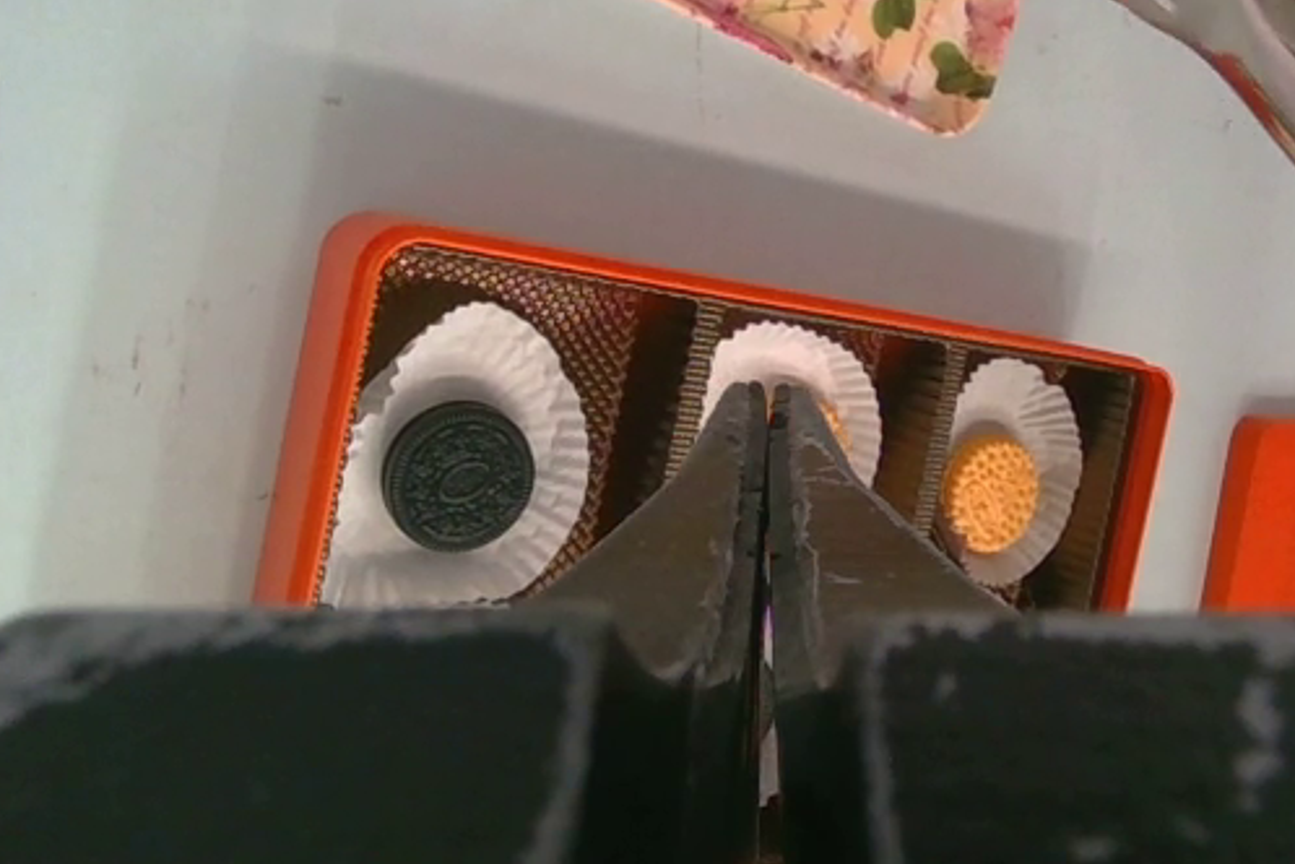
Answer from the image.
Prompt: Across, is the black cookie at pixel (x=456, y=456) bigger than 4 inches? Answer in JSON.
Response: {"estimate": false}

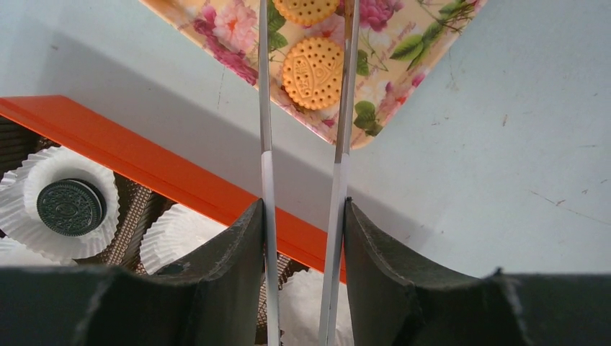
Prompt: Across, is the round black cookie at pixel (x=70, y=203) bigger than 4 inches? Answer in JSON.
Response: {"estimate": false}

